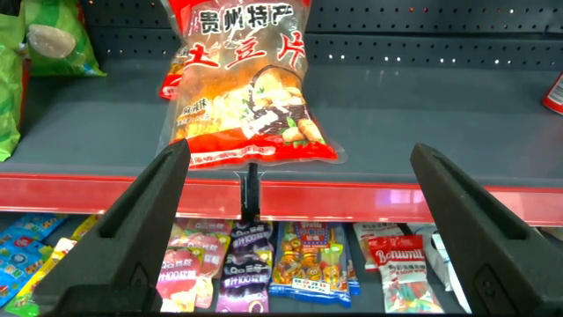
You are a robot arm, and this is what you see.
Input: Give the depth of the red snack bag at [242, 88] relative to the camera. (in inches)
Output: About 11.6 inches.
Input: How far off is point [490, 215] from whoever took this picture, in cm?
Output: Around 8.7 centimeters.
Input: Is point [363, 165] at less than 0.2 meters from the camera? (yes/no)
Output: no
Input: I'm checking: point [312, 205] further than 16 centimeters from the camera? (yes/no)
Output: yes
